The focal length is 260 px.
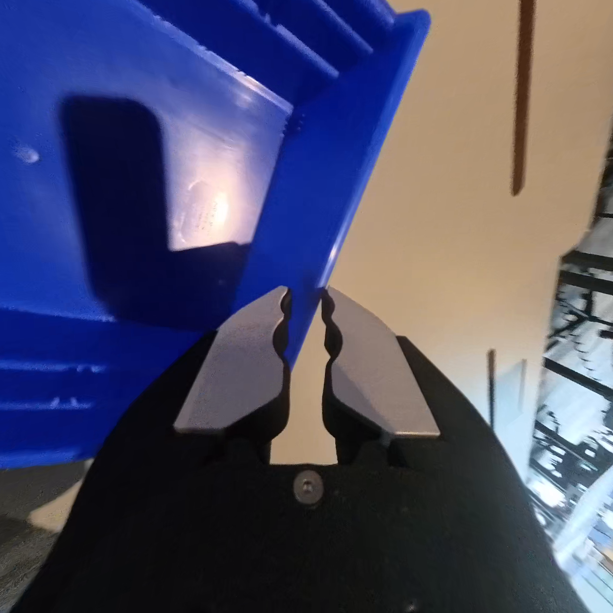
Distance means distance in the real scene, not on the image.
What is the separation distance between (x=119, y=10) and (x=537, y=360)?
845mm

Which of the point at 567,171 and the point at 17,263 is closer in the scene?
the point at 17,263

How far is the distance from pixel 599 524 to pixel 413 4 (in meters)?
6.80

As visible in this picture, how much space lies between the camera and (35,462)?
0.12 m

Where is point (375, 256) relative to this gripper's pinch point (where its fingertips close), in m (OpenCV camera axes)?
(0.071, -0.041, 0.119)

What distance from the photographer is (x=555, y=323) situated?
220.0cm

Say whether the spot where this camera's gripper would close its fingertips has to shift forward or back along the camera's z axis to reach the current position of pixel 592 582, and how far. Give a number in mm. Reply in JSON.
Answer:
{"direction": "forward", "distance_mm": 3774}

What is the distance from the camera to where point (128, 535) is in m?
0.04

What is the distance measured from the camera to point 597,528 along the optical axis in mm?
3929

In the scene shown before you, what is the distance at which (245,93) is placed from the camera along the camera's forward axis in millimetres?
163

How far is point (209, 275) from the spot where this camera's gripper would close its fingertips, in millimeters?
96

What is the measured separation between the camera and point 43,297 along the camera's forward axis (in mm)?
166

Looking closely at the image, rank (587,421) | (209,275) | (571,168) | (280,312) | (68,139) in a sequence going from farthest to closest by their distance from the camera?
(587,421)
(571,168)
(209,275)
(68,139)
(280,312)

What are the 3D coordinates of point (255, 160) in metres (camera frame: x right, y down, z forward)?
(-0.036, -0.103, 0.181)

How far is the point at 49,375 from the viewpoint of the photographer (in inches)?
5.57

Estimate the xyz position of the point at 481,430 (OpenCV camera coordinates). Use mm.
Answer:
(42, 30, 62)

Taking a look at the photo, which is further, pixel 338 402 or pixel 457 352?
pixel 457 352

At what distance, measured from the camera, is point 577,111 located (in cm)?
29.2

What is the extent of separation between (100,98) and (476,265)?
38.8cm

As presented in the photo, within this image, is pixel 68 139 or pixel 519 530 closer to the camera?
pixel 519 530

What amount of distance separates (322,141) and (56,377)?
198mm

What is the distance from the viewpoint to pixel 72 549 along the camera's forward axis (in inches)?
1.71

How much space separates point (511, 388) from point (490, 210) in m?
0.51

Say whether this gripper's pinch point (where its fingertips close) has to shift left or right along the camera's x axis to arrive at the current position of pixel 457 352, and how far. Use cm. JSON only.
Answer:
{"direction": "right", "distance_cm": 24.6}

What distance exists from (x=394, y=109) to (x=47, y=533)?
42.8 cm

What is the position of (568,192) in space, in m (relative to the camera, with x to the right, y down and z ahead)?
(0.353, -0.154, 0.347)

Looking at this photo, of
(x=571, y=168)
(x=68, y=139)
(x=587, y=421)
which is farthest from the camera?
(x=587, y=421)
